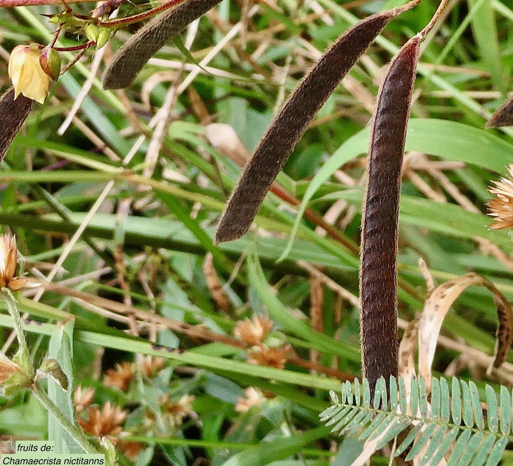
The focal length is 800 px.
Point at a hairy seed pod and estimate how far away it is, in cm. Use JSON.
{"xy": [385, 218], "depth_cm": 8.8}
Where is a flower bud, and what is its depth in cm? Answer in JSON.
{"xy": [28, 73], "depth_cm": 9.5}
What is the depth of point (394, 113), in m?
0.089
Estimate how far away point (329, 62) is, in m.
0.094
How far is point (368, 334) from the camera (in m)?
0.088
